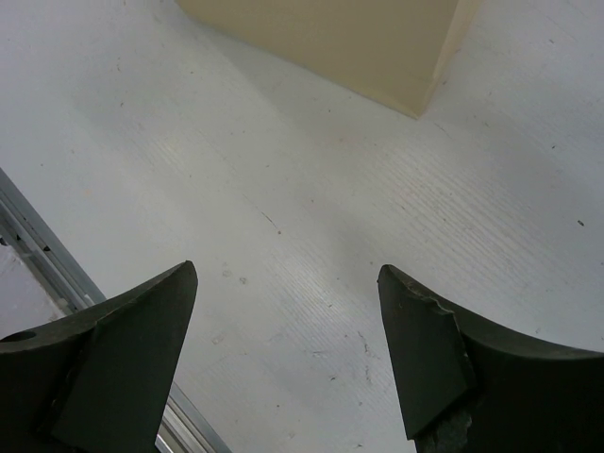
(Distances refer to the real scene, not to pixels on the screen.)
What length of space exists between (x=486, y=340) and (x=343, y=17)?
0.175 meters

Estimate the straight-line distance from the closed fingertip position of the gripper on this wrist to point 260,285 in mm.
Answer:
142

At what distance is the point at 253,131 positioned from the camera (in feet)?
0.949

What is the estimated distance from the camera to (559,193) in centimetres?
23.5

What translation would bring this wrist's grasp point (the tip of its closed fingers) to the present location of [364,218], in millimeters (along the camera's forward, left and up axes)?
(117, -51, 26)

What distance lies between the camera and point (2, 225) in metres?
0.358

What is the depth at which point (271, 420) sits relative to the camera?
283 mm

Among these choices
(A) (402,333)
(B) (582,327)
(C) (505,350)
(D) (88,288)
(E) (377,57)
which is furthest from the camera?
(D) (88,288)

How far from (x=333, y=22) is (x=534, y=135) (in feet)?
0.490

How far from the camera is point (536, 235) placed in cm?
23.8

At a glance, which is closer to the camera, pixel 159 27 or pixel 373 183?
pixel 373 183

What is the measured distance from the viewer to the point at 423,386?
0.317 ft

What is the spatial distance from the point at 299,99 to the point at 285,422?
0.807ft

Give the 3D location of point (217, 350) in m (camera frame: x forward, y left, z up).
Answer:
(0.296, 0.068, -0.095)

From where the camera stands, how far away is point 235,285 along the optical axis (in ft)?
0.959

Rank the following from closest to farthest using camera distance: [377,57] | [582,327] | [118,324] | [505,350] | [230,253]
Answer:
[505,350]
[118,324]
[377,57]
[582,327]
[230,253]

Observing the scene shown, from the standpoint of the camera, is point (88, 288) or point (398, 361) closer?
point (398, 361)

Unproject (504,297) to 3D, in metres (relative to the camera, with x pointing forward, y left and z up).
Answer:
(0.242, -0.133, -0.043)

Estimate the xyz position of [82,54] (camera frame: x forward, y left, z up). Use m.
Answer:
(0.333, 0.201, 0.162)

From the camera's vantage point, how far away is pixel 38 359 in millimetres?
61

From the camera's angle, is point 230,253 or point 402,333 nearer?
point 402,333

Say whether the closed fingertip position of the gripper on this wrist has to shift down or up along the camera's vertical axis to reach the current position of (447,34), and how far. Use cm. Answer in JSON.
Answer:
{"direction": "up", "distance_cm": 10.6}

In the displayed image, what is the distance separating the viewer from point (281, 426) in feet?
0.923

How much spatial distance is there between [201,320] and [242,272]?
2.11 inches

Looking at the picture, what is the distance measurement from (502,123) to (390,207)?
0.091 meters

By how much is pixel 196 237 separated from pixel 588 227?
0.904ft

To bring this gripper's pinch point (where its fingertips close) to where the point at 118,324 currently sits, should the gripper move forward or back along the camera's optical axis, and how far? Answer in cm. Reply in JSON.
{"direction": "back", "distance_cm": 6.3}
